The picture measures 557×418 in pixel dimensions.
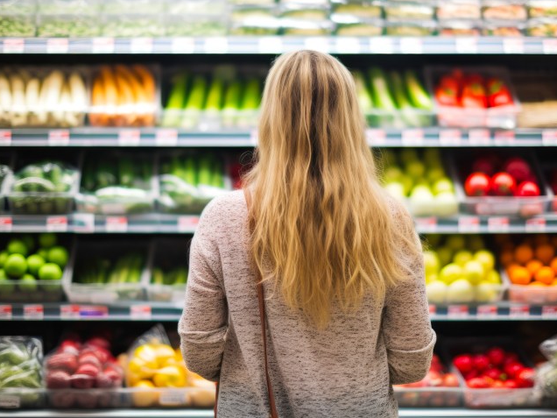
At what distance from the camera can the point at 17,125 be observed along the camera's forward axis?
299 centimetres

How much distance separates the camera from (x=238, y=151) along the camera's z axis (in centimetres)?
344

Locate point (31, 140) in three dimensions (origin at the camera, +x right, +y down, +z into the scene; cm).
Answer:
(-107, -30, 296)

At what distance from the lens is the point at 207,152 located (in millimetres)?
3386

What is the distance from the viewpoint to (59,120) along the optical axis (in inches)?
117

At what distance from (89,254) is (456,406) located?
1870 mm

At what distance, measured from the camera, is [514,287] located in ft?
9.76

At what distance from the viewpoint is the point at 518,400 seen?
2893 millimetres

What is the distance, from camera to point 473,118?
2.94 m

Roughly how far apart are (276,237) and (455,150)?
2.15 metres

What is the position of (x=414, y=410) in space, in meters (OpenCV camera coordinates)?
(0.58, 0.86, 2.89)

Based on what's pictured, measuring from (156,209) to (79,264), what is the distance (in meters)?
0.52

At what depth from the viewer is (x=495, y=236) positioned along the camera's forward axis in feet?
11.0

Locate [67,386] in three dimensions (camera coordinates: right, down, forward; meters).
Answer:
(-0.88, 0.74, 2.88)

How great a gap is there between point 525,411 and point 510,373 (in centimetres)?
22

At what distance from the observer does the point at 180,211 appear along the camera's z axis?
304 cm

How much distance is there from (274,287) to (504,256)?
6.38 feet

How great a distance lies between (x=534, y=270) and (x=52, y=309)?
85.8 inches

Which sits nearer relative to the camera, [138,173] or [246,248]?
[246,248]

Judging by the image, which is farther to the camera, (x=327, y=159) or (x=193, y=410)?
(x=193, y=410)

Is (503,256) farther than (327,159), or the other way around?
(503,256)
